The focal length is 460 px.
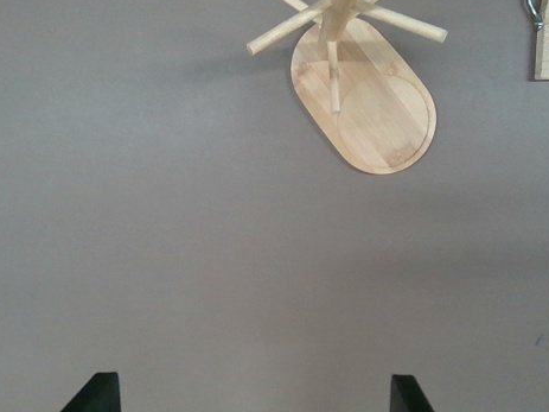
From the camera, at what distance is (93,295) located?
66.2 cm

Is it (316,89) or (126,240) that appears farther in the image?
(126,240)

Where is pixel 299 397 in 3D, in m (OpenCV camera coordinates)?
(0.037, 0.283, 0.667)

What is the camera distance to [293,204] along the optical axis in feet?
2.073

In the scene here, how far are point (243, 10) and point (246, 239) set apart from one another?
11.85 inches

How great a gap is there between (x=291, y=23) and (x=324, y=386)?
1.673ft

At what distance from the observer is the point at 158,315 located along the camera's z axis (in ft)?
2.168

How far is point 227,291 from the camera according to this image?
65.2cm

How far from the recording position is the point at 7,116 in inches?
25.01

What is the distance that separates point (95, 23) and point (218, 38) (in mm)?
163

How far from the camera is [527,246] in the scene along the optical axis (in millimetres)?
624

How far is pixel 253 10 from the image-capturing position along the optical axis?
0.603 meters

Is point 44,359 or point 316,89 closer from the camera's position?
point 316,89

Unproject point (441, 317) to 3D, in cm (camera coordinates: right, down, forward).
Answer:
(23.8, 15.9, 64.2)

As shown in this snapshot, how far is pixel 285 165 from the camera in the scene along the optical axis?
0.626 meters

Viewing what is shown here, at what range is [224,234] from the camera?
0.642 meters

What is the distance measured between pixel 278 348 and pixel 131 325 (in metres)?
0.217

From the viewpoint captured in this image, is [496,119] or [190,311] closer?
[496,119]

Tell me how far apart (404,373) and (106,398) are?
0.600m

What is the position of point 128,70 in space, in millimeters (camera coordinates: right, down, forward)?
(-193, -179, 620)

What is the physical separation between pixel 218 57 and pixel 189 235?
24.2 cm
